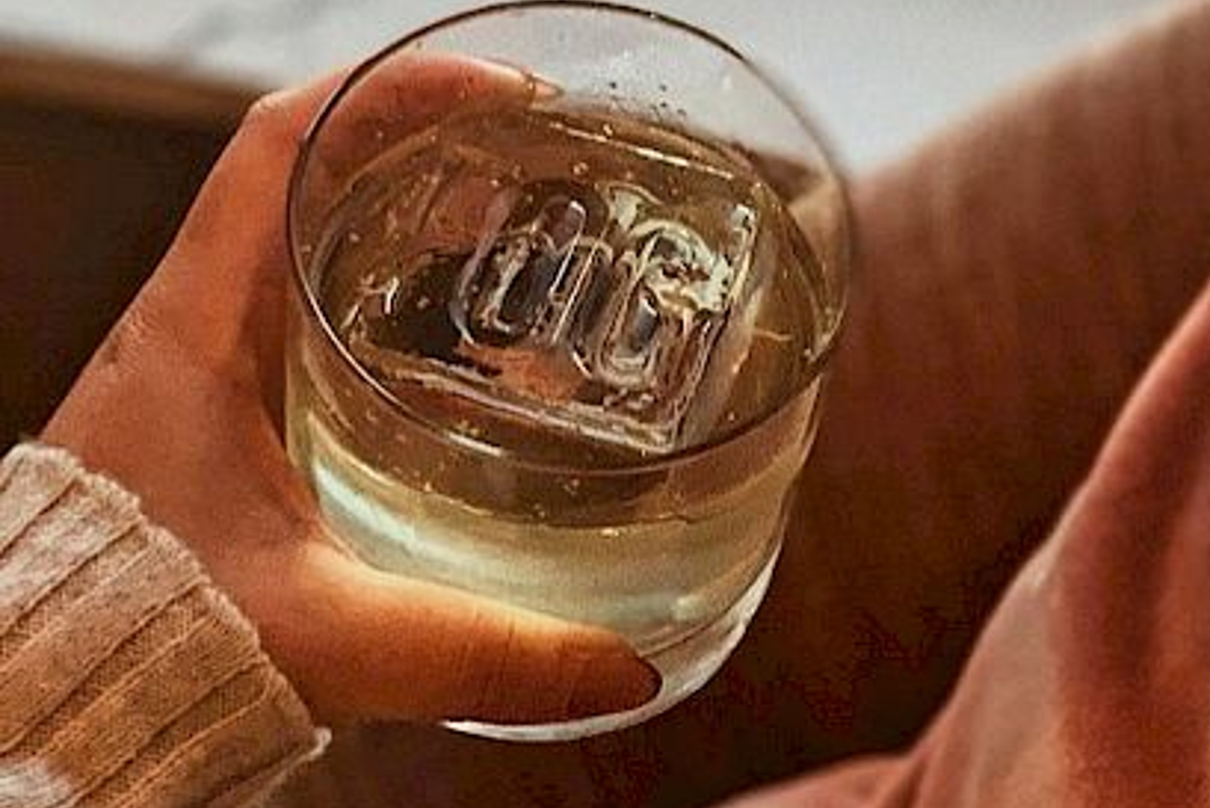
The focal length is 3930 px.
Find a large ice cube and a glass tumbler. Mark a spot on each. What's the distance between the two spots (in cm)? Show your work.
Large ice cube: pixel (560, 285), depth ≈ 58.4 cm
Glass tumbler: pixel (566, 321), depth ≈ 58.0 cm
Gap across the image ≈ 0.5 cm
Depth gap = 58.4 - 58.0 = 0.4 cm
Total distance = √(gap across the image² + depth gap²) = √(0.5² + 0.4²) = 0.6 cm
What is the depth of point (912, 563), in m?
0.772
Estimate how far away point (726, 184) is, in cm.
60.6
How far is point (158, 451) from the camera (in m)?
0.592
